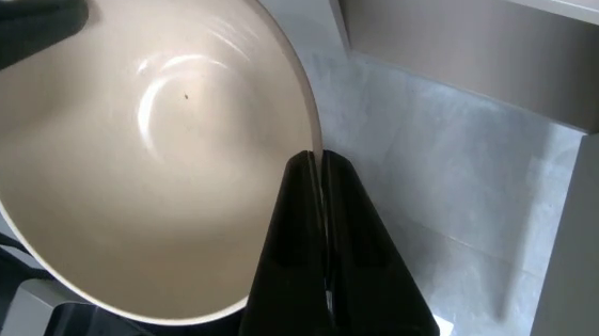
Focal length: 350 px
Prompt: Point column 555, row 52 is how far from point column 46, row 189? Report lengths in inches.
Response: 25.4

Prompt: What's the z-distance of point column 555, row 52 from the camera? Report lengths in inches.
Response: 20.7

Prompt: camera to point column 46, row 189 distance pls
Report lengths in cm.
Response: 17.2

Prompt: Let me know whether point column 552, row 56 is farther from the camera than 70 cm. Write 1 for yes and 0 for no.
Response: 0

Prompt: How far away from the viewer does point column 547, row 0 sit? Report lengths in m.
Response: 0.282

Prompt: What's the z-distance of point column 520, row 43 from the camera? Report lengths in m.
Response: 0.536

